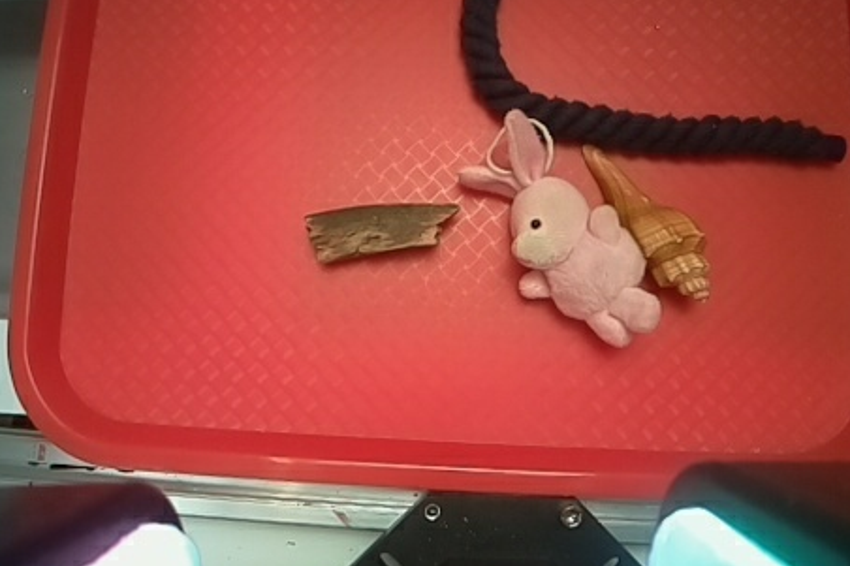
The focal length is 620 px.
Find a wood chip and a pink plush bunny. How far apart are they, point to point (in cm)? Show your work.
Wood chip: at (382, 234), depth ≈ 27.5 cm
Pink plush bunny: at (576, 247), depth ≈ 25.5 cm
Gap across the image ≈ 8.1 cm
Depth gap = 27.5 − 25.5 = 2.0 cm
Distance = √(gap across the image² + depth gap²) = √(8.1² + 2.0²) = 8.3 cm
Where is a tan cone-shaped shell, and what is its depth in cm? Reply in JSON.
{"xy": [651, 230], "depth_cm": 26.1}
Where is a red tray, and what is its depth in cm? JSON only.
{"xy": [209, 64], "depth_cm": 30.1}
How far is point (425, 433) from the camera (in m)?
0.283
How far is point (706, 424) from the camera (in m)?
0.279
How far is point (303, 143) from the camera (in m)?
0.295
